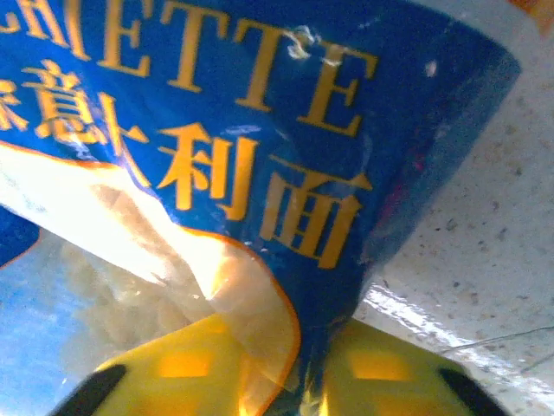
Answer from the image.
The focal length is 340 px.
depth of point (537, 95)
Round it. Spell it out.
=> eight centimetres
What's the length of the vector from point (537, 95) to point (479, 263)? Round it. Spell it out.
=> five centimetres
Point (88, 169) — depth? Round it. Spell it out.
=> seven centimetres
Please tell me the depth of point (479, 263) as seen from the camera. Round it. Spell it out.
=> ten centimetres
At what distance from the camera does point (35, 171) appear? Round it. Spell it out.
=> eight centimetres
